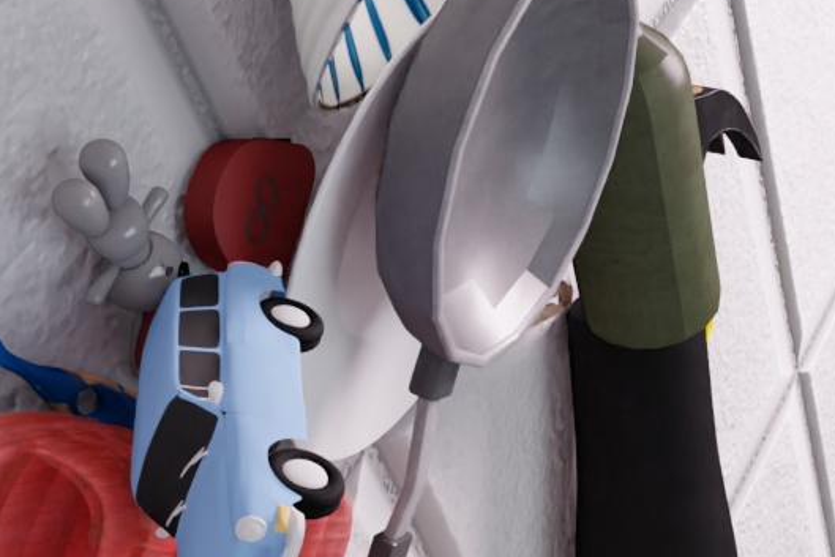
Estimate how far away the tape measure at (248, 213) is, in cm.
54.3
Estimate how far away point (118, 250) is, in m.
0.48
